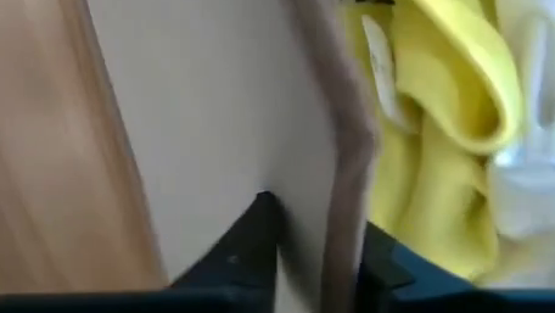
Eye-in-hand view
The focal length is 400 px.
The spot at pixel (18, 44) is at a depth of 21.8 cm.
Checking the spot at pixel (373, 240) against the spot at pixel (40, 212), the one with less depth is the spot at pixel (373, 240).
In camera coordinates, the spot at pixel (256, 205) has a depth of 9.7 cm.
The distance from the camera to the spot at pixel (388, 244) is 7.6 cm.
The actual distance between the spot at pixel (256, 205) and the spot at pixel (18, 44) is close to 20.3 cm.
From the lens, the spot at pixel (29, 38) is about 21.9 cm away.
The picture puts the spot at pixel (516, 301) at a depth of 3.6 cm.
